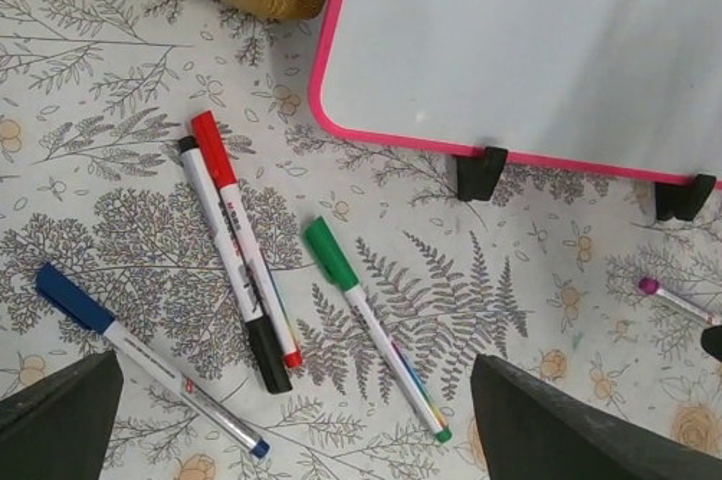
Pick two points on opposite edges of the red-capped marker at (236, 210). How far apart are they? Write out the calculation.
Real span: about 13.8 cm
Edges: (200, 115), (295, 366)
Span in the image = sqrt((295 - 200)^2 + (366 - 115)^2) = 268 px
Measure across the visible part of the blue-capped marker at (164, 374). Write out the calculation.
Real span: about 14.1 cm
Edges: (38, 273), (265, 455)
Span in the image = sqrt((265 - 38)^2 + (455 - 273)^2) = 291 px
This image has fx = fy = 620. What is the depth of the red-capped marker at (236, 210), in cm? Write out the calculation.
Depth = focal length * real span / span in the image = 620 * 13.8 / 268 = 31.9 cm
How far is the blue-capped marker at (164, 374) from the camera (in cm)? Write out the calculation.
Depth = focal length * real span / span in the image = 620 * 14.1 / 291 = 30.0 cm
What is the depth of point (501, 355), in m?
0.364
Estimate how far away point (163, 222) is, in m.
0.318
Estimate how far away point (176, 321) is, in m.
0.314
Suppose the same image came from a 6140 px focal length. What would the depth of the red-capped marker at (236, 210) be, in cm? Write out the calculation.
Depth = focal length * real span / span in the image = 6140 * 13.8 / 268 = 316.2 cm
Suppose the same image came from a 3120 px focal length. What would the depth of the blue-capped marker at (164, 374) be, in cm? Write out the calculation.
Depth = focal length * real span / span in the image = 3120 * 14.1 / 291 = 151.2 cm
